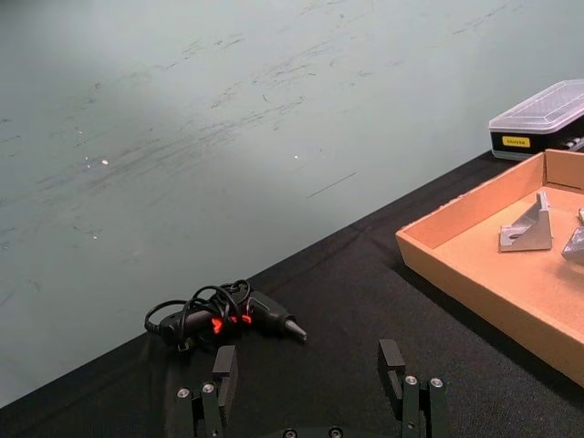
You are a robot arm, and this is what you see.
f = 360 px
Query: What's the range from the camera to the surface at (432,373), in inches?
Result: Roughly 10 inches from the viewpoint.
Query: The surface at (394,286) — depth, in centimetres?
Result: Looks like 35 centimetres.
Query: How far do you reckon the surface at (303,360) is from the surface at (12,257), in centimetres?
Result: My estimate is 59 centimetres.
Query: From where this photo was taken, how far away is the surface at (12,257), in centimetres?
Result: Somewhere near 62 centimetres.
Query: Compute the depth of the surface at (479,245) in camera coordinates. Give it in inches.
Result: I'd estimate 14 inches.
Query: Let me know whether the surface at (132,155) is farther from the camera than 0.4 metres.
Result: Yes.
